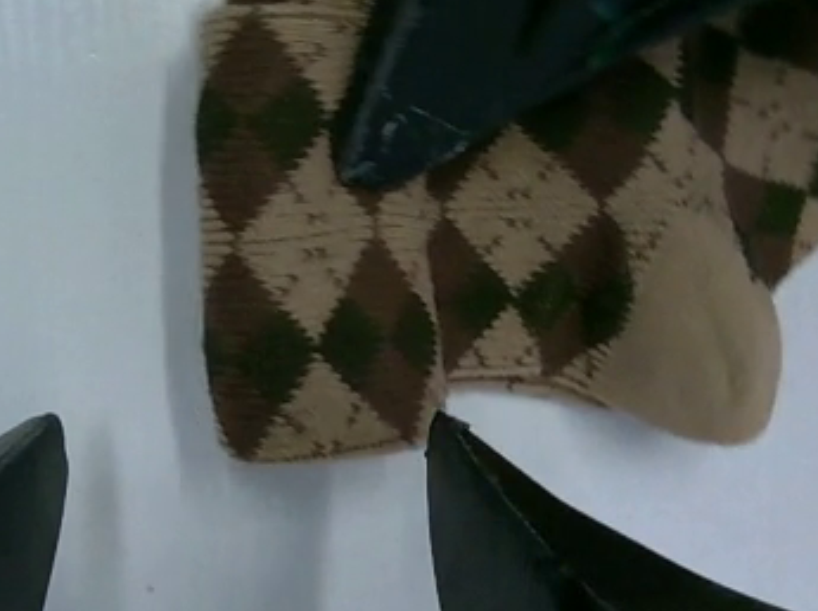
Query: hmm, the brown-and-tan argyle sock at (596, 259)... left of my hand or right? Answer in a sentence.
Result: Measured against the claw, the brown-and-tan argyle sock at (596, 259) lies right.
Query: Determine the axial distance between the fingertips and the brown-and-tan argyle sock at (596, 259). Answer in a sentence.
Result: For the fingertips to be even with the brown-and-tan argyle sock at (596, 259), the arm must advance 51 mm.
